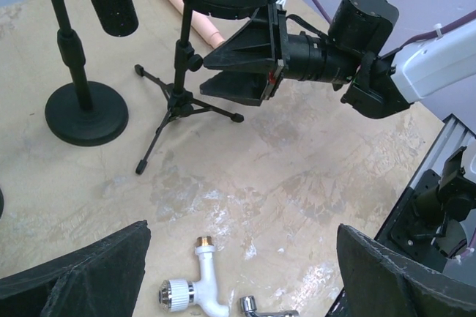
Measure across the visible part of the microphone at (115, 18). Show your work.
Actual size ≈ 3.7 cm
Edges: (99, 18), (137, 18)
Size in pixels = 137 - 99 = 38 px
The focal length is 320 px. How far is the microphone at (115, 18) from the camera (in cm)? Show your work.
Depth = focal length · actual size / size in pixels = 320 · 3.7 / 38 = 31.2 cm
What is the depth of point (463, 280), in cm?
54.6
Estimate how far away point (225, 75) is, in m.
0.42
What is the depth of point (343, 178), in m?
0.57
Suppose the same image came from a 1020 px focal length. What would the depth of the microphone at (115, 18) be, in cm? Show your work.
Depth = focal length · actual size / size in pixels = 1020 · 3.7 / 38 = 99.3 cm
